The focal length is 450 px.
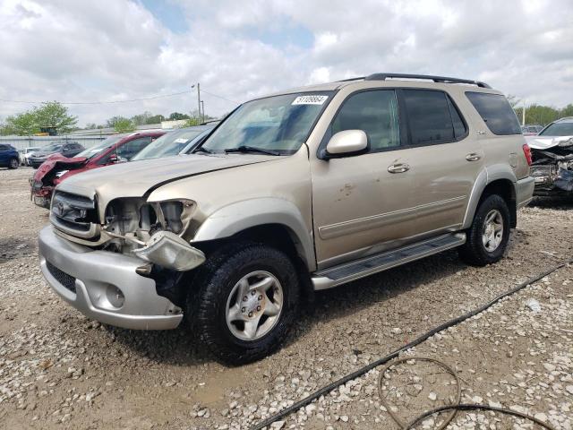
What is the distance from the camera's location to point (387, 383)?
2.76 meters

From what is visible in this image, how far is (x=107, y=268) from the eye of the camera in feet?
8.55

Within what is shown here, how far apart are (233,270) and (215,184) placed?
0.55 metres

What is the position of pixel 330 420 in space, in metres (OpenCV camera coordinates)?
(0.24, 1.12, 2.45)

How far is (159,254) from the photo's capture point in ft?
7.84

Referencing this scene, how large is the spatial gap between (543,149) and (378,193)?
6608 millimetres

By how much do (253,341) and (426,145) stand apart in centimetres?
231

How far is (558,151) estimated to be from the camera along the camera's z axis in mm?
8414

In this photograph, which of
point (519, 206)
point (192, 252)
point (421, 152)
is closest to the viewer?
point (192, 252)

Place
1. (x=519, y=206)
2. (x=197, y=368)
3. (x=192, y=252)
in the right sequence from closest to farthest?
(x=192, y=252)
(x=197, y=368)
(x=519, y=206)

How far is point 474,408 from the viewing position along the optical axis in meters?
2.49

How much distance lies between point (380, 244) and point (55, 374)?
2546 mm

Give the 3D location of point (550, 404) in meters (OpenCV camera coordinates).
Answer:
(1.47, 1.05, 2.51)

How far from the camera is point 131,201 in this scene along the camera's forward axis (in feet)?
9.22

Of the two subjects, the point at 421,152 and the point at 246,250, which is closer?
the point at 246,250

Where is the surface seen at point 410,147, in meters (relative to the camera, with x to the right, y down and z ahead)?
(1.07, -0.58, 3.87)

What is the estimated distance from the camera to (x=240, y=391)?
8.96 feet

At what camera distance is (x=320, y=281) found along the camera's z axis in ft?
10.6

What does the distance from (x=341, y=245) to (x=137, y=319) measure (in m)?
1.56

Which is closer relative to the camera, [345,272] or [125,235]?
[125,235]

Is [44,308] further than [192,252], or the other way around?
[44,308]

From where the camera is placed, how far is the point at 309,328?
3504 millimetres

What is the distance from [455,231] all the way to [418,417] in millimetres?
2476
